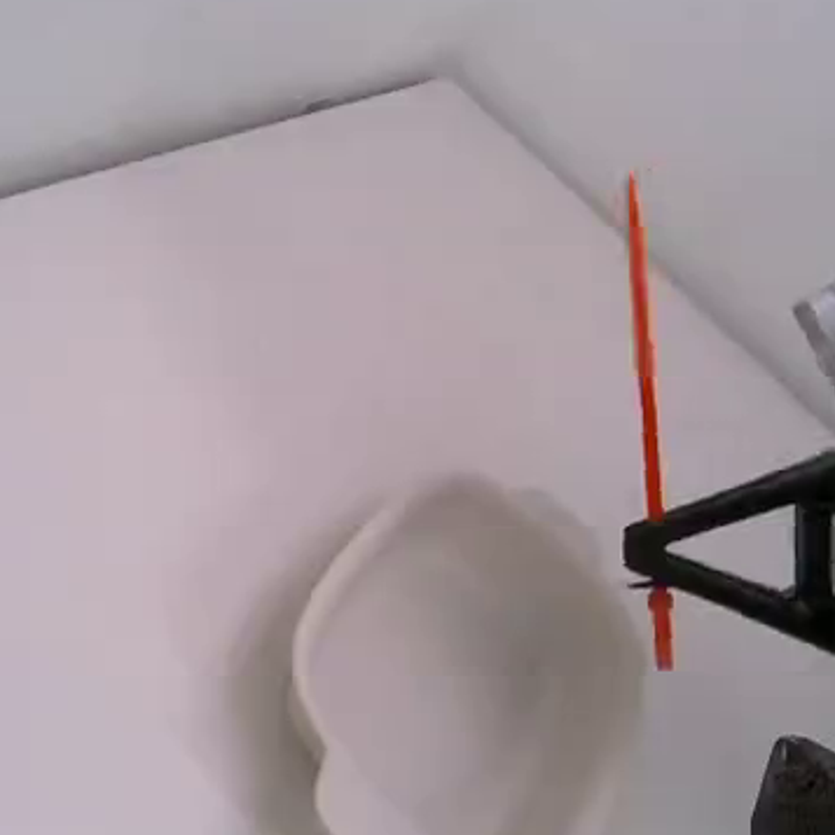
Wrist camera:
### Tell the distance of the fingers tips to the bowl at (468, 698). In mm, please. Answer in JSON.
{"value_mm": 337}

